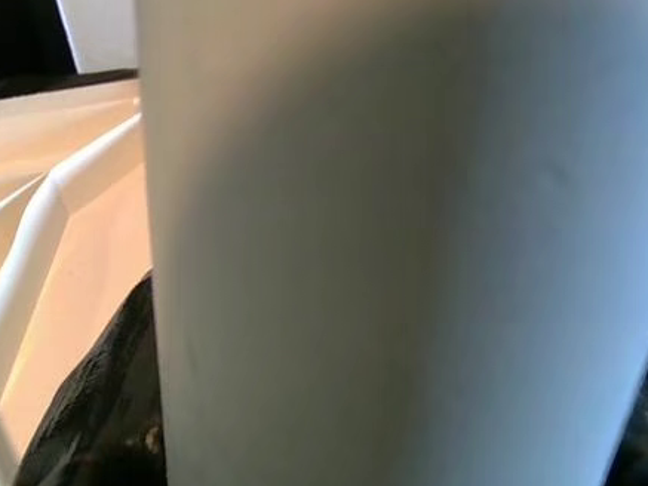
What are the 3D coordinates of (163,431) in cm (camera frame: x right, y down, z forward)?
(-1.7, 1.9, 6.2)

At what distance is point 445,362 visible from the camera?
0.054 metres

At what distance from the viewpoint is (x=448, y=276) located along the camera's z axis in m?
0.051

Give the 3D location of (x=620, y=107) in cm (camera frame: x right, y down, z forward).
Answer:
(2.3, -1.1, 4.8)

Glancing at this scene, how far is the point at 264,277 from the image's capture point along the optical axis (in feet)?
0.174

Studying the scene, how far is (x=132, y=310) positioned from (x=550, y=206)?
4.9cm

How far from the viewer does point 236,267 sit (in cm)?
5.4

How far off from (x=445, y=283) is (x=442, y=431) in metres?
0.015

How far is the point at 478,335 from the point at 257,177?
2.3cm

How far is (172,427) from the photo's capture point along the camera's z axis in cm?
6.2

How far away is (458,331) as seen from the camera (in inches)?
2.08

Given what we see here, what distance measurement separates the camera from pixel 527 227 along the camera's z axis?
0.164ft

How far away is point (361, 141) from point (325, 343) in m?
0.018

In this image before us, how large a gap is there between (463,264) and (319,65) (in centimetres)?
2.0

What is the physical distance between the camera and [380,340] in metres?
0.053

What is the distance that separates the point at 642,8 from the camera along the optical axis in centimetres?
4.5

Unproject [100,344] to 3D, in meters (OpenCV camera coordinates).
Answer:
(-0.027, 0.012, 0.072)
